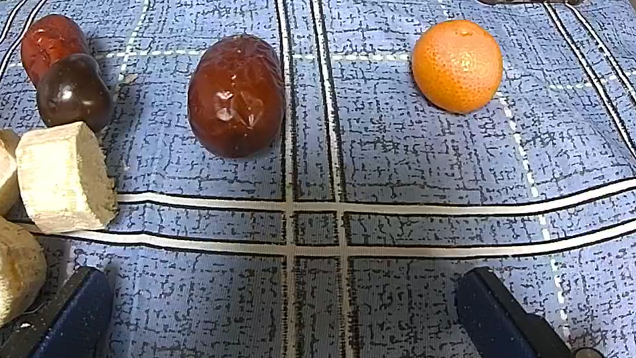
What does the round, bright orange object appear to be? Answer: A small orange or mandarin
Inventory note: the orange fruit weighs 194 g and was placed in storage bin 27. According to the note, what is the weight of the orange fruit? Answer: The orange fruit weighs 194 g.
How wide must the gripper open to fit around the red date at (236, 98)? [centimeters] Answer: 3.1 cm
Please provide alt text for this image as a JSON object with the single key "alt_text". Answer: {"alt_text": "Fruit-like items spread over a blue patterned cloth with white stripes, seen between two dark gripper fingers"}
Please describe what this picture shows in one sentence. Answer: Several pieces of real or imitation fruit, including an orange one, shiny brown ones and pale cut chunks, lie on a blue cloth with white lines, with two dark gripper fingers at the lower edge.
